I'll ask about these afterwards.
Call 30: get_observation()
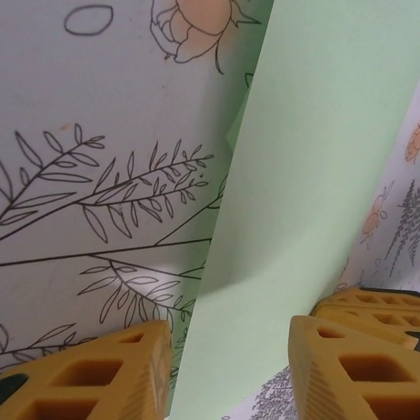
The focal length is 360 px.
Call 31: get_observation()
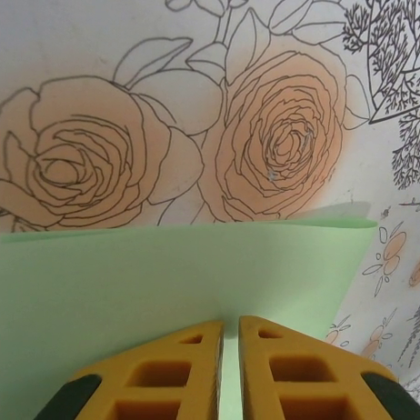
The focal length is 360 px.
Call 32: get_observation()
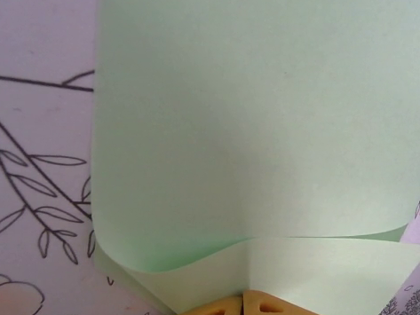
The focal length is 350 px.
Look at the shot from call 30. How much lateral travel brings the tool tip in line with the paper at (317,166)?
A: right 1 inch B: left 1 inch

A

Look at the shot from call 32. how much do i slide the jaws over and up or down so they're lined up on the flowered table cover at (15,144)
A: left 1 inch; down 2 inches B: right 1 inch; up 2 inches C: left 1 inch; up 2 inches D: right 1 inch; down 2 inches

C

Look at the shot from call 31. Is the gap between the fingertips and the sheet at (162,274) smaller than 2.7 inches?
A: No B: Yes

B

